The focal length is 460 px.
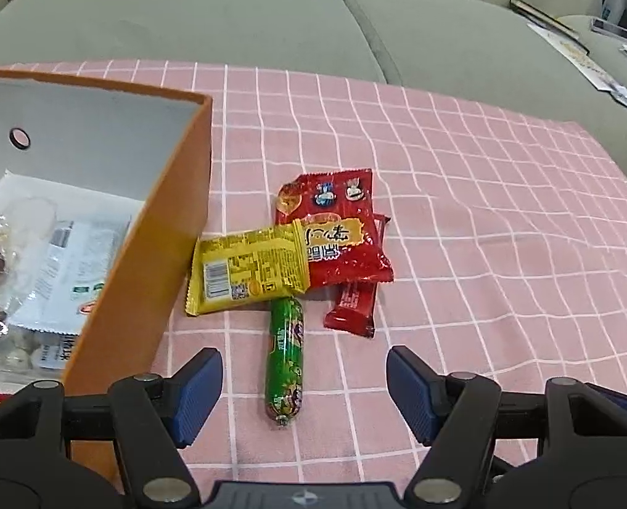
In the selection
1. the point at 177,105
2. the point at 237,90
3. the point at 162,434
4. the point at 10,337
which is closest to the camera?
the point at 162,434

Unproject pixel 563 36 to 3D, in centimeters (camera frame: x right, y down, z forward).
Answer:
(67.4, -58.1, 100.4)

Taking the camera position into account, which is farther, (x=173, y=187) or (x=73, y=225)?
(x=73, y=225)

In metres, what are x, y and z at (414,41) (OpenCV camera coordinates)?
(0.179, -0.372, 0.732)

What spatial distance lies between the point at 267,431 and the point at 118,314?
122mm

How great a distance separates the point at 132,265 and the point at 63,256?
0.123m

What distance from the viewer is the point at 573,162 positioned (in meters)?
0.568

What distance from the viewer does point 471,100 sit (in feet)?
2.067

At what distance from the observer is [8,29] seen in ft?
1.918

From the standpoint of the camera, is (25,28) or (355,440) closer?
(355,440)

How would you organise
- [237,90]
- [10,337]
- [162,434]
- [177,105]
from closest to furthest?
[162,434], [10,337], [177,105], [237,90]

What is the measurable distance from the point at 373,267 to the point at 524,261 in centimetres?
17.8

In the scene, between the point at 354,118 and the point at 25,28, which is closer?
the point at 354,118

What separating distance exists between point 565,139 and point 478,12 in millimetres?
545

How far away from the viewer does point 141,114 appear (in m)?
0.304

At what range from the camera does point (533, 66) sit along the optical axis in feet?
2.557

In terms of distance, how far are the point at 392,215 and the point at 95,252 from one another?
0.256 meters

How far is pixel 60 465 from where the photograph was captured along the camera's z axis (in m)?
0.060

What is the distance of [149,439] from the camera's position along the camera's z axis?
74mm

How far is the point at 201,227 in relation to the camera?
355mm

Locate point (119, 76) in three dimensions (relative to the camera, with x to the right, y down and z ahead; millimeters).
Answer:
(-238, -220, 503)

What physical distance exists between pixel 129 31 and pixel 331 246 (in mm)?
499

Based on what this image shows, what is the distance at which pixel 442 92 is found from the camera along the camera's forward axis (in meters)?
0.626
